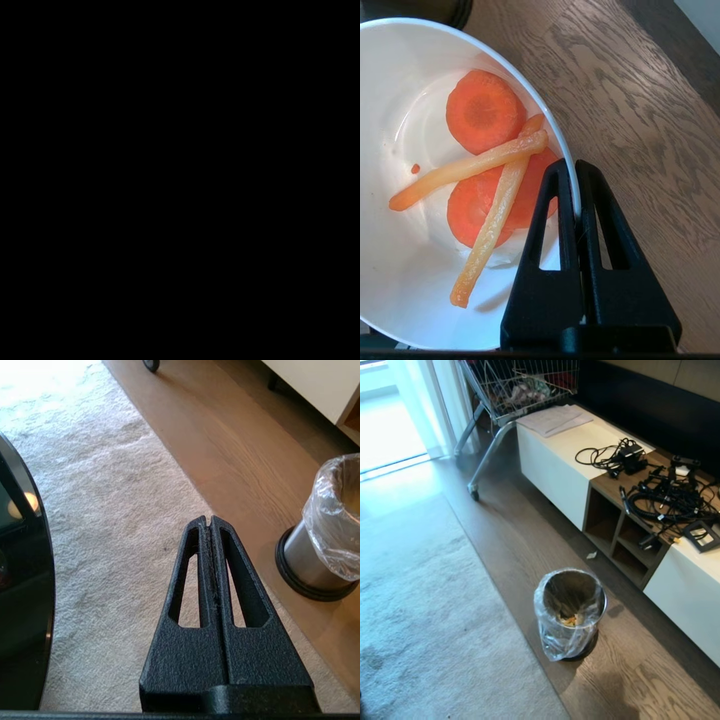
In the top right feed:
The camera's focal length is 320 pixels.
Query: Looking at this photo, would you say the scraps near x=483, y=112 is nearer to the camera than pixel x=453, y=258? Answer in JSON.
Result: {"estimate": true}
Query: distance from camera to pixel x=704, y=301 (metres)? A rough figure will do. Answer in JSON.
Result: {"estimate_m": 0.81}
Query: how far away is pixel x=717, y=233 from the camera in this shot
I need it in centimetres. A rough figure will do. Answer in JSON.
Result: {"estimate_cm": 74}
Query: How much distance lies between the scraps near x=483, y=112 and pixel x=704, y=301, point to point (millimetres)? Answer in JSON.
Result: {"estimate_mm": 877}
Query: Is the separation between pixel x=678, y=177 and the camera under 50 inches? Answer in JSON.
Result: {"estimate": true}
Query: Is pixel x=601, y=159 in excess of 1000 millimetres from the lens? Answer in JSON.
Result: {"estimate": false}
